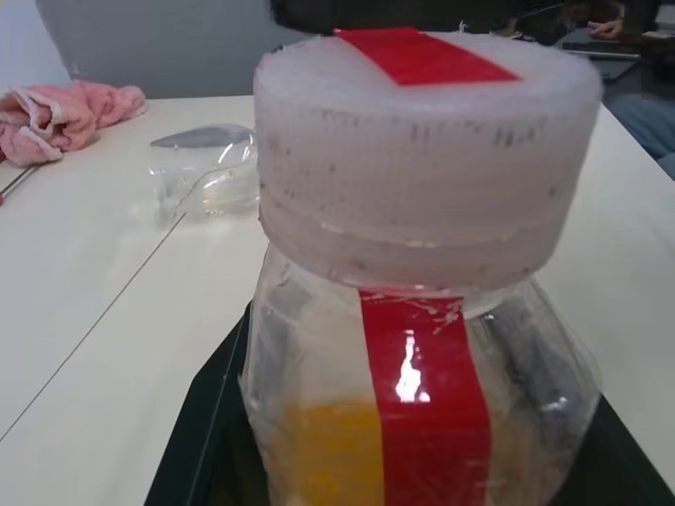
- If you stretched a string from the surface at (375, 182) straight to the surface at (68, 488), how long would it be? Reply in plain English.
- Estimated: 8.1 in.
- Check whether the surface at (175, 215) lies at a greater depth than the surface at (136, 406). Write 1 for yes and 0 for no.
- 1
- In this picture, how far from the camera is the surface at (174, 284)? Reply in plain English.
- 11.6 in or so.
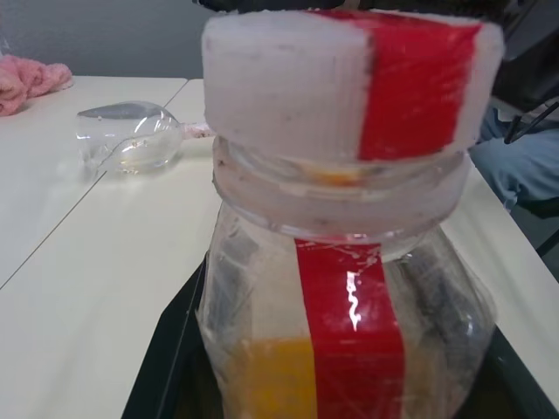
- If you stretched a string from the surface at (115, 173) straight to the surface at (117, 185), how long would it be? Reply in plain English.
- Estimated: 1.0 in.
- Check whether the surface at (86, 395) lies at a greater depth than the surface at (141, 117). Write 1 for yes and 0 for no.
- 0
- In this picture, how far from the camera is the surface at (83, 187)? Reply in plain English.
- 13.6 in or so.
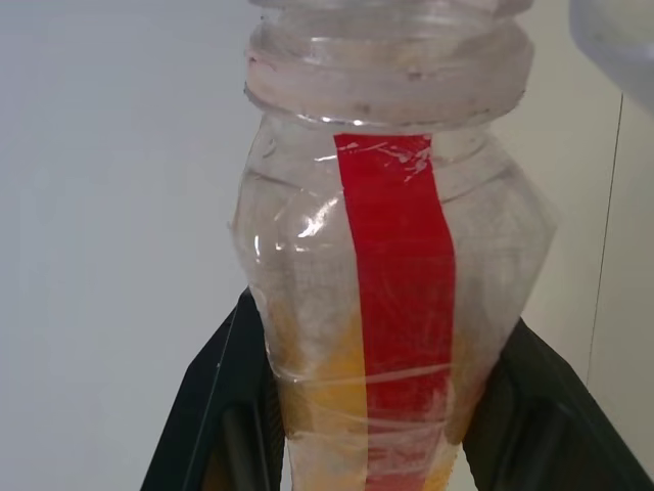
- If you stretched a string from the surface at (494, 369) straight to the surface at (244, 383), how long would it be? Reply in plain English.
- Estimated: 1.6 in.
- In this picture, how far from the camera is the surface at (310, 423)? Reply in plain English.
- 2.7 in or so.
